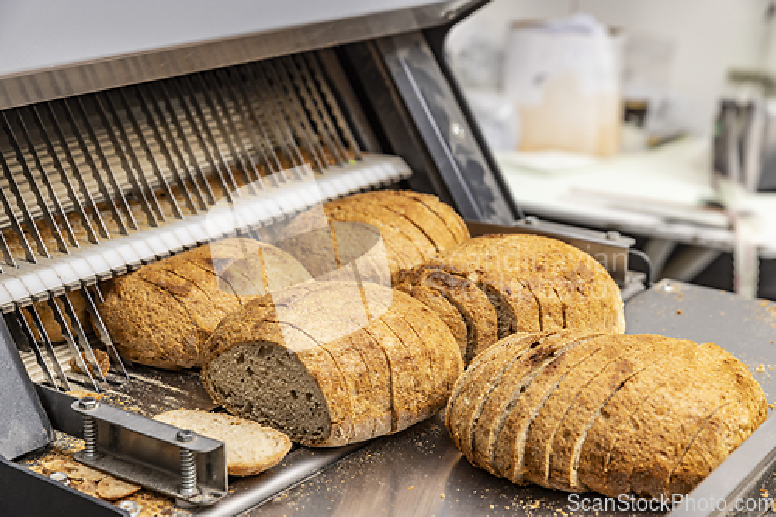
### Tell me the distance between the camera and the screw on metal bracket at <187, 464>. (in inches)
35.9

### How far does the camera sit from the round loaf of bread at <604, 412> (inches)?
37.7

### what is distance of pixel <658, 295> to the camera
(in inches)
53.2

